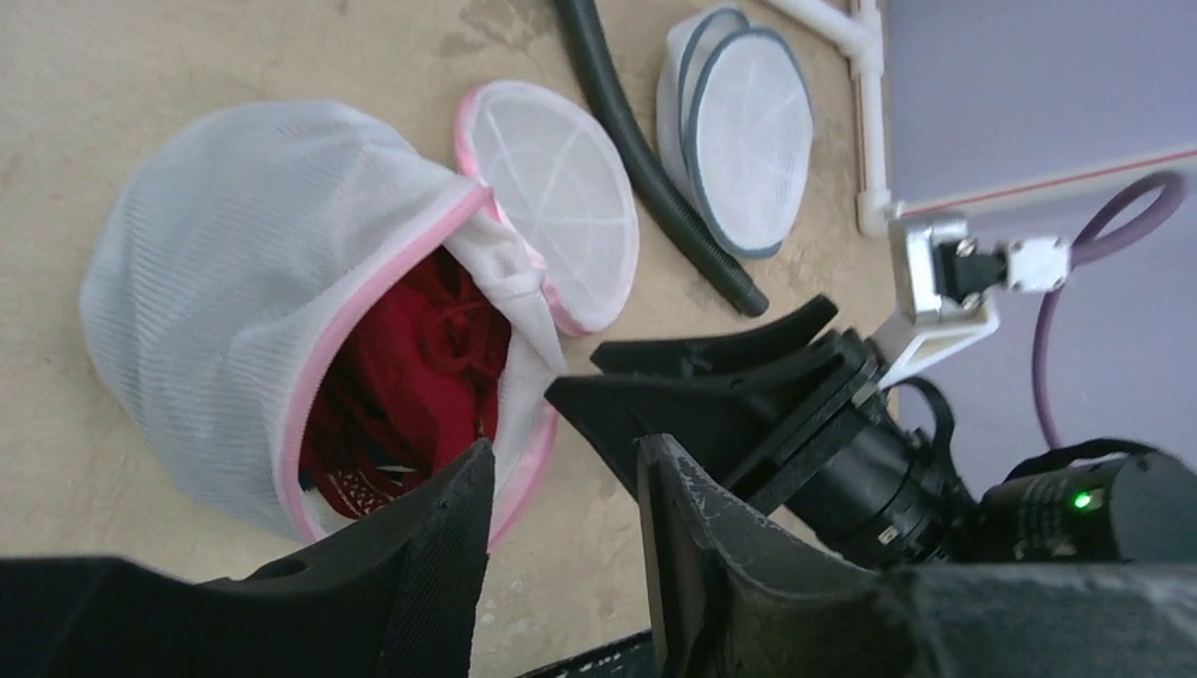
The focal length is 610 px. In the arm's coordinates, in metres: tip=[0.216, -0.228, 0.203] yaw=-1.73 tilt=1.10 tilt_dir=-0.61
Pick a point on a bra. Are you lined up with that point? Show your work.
Bra: at (410, 382)
Spot straight below the gripper: (382, 428)
Error right in the image ≈ 0.005 m
Error up in the image ≈ 0.018 m
Image right, in the arm's axes = (cos(yaw), sin(yaw)) = (cos(-1.73), sin(-1.73)) = (-0.159, -0.987)
Image up, in the arm's axes = (-sin(yaw), cos(yaw)) = (0.987, -0.159)
Move = error right * image right + error up * image up = 0.005 * (-0.159, -0.987) + 0.018 * (0.987, -0.159) = (0.017, -0.008) m
Target = tip + move = (0.216, -0.228) + (0.017, -0.008) = (0.233, -0.236) m
Length of the move = sqrt(0.017^2 + (-0.008)^2) = 0.019 m
Lined up (within 0.02 m)? 0.019 < 0.02, so yes
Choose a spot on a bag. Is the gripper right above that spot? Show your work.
Bag: at (226, 254)
Spot straight below the gripper: (382, 428)
Error right in the image ≈ -0.061 m
Error up in the image ≈ 0.057 m
Image right, in the arm's axes = (cos(yaw), sin(yaw)) = (cos(-1.73), sin(-1.73)) = (-0.159, -0.987)
Image up, in the arm's axes = (-sin(yaw), cos(yaw)) = (0.987, -0.159)
Move = error right * image right + error up * image up = -0.061 * (-0.159, -0.987) + 0.057 * (0.987, -0.159) = (0.066, 0.051) m
Target = tip + move = (0.216, -0.228) + (0.066, 0.051) = (0.282, -0.177) m
Length of the move = sqrt(0.066^2 + 0.051^2) = 0.083 m
Lined up (within 0.02 m)? 0.083 >= 0.02, so no
